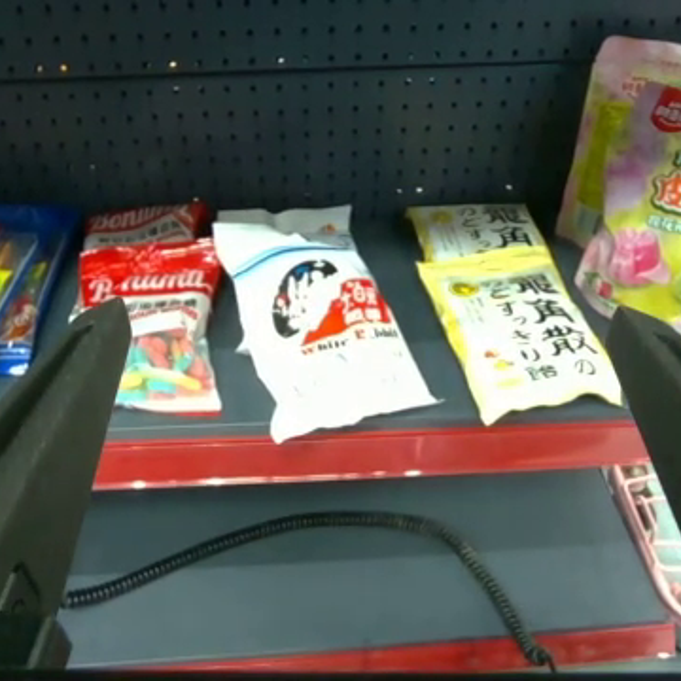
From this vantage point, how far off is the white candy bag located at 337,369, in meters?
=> 0.457
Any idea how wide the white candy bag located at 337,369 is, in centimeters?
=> 11.0
